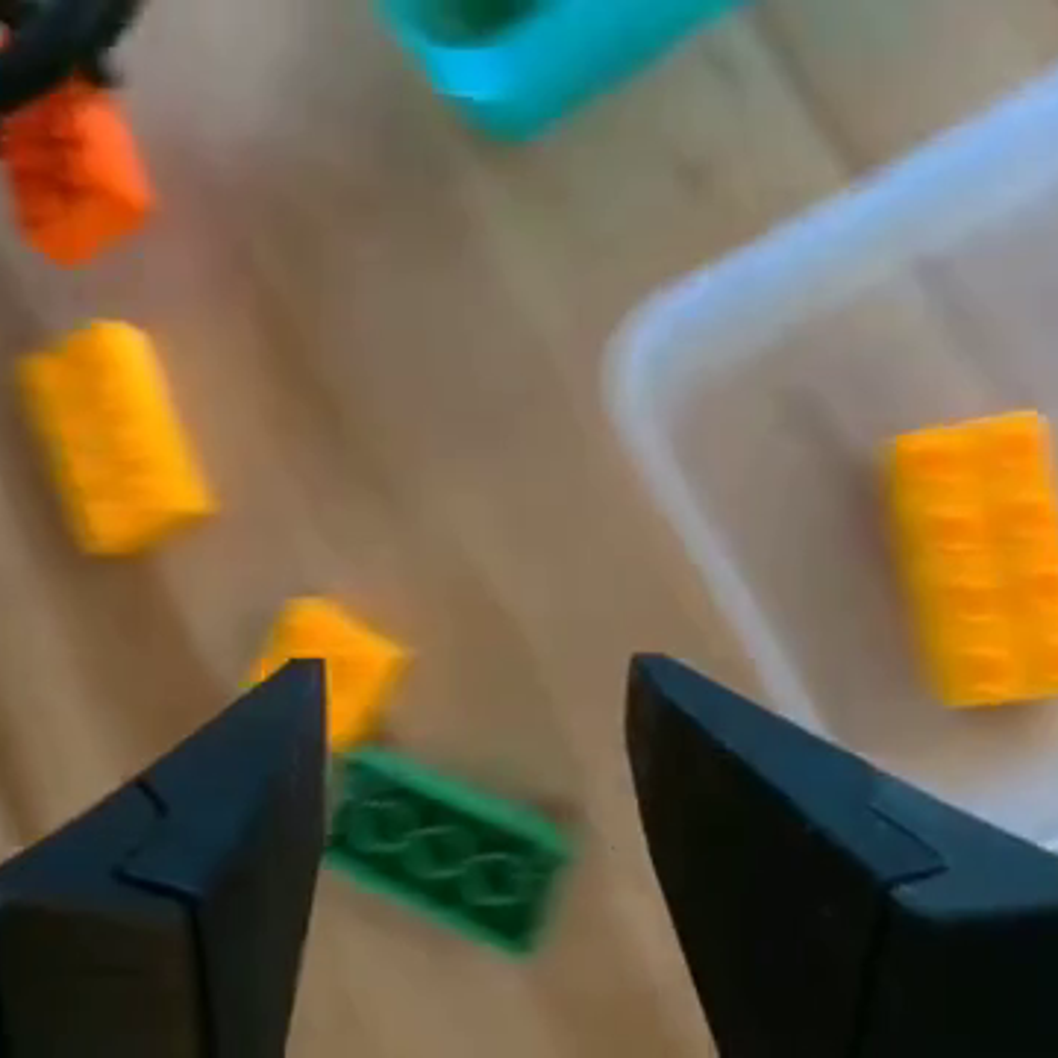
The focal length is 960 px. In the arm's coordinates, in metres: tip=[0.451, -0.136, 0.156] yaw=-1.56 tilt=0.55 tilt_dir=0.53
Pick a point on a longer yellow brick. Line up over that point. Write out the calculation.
Longer yellow brick: pixel (116, 436)
Where the gripper would land: (603, 662)
Offset right in the image ~ -0.135 m
Offset up in the image ~ 0.063 m
Image right, in the arm's axes = (cos(yaw), sin(yaw)) = (cos(-1.56), sin(-1.56)) = (0.011, -1.000)
Image up, in the arm's axes = (-sin(yaw), cos(yaw)) = (1.000, 0.011)
Move = offset right * image right + offset up * image up = -0.135 * (0.011, -1.000) + 0.063 * (1.000, 0.011) = (0.062, 0.136) m
Goal = tip + move = (0.451, -0.136) + (0.062, 0.136) = (0.513, 0.000) m
Length of the move = sqrt(0.062**2 + 0.136**2) = 0.149 m
Already lined up (within 0.02 m)? 0.149 >= 0.02, so no
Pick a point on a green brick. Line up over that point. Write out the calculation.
Green brick: pixel (451, 847)
Where the gripper would land: (603, 662)
Offset right in the image ~ -0.038 m
Offset up in the image ~ -0.048 m
Image right, in the arm's axes = (cos(yaw), sin(yaw)) = (cos(-1.56), sin(-1.56)) = (0.011, -1.000)
Image up, in the arm's axes = (-sin(yaw), cos(yaw)) = (1.000, 0.011)
Move = offset right * image right + offset up * image up = -0.038 * (0.011, -1.000) + (-0.048) * (1.000, 0.011) = (-0.048, 0.037) m
Goal = tip + move = (0.451, -0.136) + (-0.048, 0.037) = (0.403, -0.099) m
Length of the move = sqrt((-0.048)**2 + 0.037**2) = 0.061 m
Already lined up (within 0.02 m)? 0.061 >= 0.02, so no
